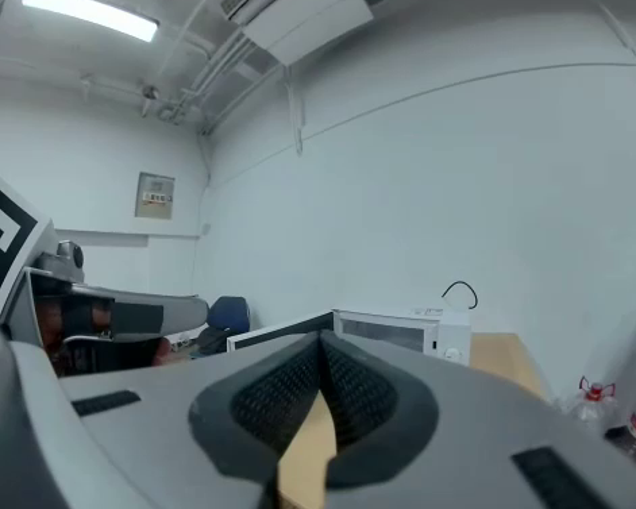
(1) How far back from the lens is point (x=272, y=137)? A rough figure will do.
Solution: 1.7 metres
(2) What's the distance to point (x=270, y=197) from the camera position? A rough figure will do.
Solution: 1.7 metres
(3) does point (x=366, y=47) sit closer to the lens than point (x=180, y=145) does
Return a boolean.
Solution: True
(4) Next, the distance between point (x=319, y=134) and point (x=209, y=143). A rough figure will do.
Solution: 2.0 metres
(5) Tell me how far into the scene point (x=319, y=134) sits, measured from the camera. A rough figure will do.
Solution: 1.3 metres
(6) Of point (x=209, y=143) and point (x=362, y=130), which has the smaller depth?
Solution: Point (x=362, y=130)
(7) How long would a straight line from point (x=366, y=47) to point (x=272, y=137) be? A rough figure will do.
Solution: 1.1 metres
